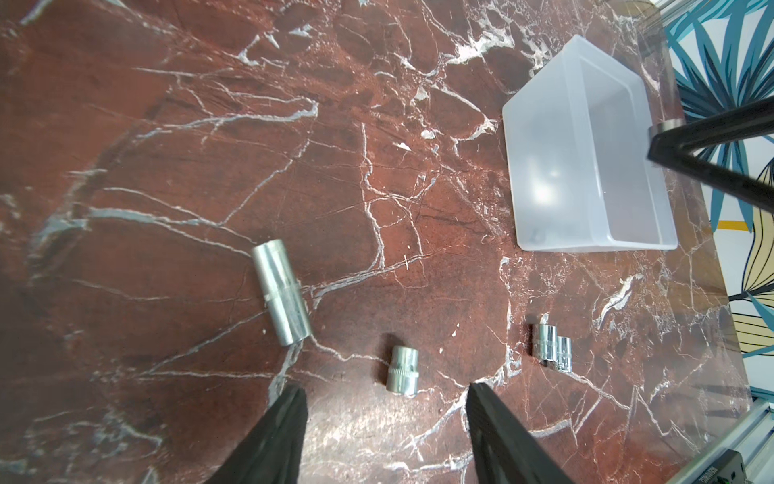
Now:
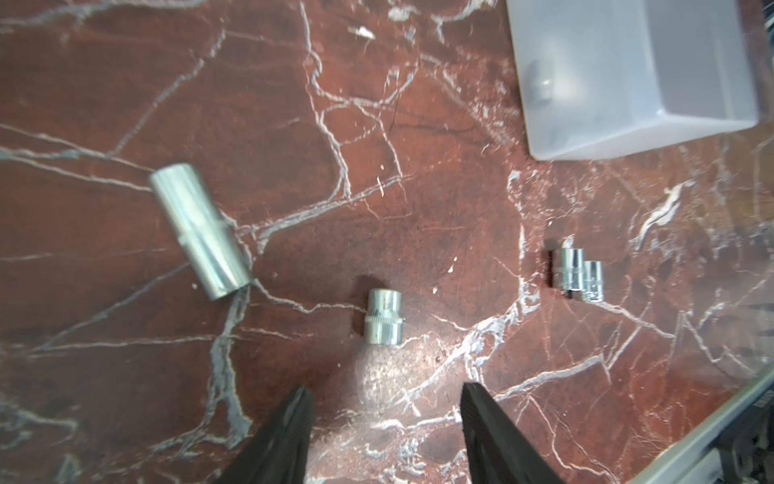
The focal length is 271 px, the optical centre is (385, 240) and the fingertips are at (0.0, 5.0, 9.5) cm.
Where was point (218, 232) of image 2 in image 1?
[295, 294]
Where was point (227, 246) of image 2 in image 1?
[300, 305]
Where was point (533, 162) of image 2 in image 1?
[519, 251]
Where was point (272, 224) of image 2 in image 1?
[326, 286]
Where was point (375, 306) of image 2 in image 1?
[397, 360]
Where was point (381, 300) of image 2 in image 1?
[403, 356]
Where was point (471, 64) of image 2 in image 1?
[477, 173]
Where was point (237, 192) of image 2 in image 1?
[303, 259]
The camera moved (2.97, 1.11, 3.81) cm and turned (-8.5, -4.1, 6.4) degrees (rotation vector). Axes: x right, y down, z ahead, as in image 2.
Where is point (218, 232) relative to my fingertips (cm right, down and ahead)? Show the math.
Match in image 1: (295, 294)
Lens distortion: small
Corrected for the turn = (295, 294) rotated by (8.5, 4.1, -6.4) degrees = (322, 261)
Shift in x = 322 - 218 = 104 px
Pixels from centre = 322 - 385 = -63 px
Depth = (focal length × move right - pixels from centre × move ahead) / shift = (271 × 2.97 - (-63) × 3.81) / 104 = (804.87 - (-240.03)) / 104 = 1044.9 / 104 = 10.0 cm
Right of the camera = (x - centre x) × depth / focal length = (218 - 385) × 10.0 / 271 = -6.2 cm
Down from the camera = (y - centre y) × depth / focal length = (232 - 240) × 10.0 / 271 = -0.3 cm
Offset = (right, down, depth) - fingertips = (-6.2, -0.3, 10.0) - (0.0, 5.0, 9.5) = (-6.2, -5.3, 0.5) cm
Would closing now pinch that exact spot? no
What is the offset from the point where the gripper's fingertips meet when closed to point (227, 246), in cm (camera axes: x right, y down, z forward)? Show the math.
Match in image 1: (300, 305)
Lens distortion: small
Corrected for the turn = (300, 305) rotated by (8.5, 4.1, -6.4) degrees = (328, 270)
Shift in x = 328 - 227 = 101 px
Pixels from centre = 328 - 385 = -57 px
Depth = (focal length × move right - pixels from centre × move ahead) / shift = (271 × 2.97 - (-57) × 3.81) / 101 = (804.87 - (-217.17)) / 101 = 1022.04 / 101 = 10.1 cm
Right of the camera = (x - centre x) × depth / focal length = (227 - 385) × 10.1 / 271 = -5.9 cm
Down from the camera = (y - centre y) × depth / focal length = (246 - 240) × 10.1 / 271 = 0.2 cm
Offset = (right, down, depth) - fingertips = (-5.9, 0.2, 10.1) - (0.0, 5.0, 9.5) = (-5.9, -4.8, 0.6) cm
Would closing now pinch that exact spot? no
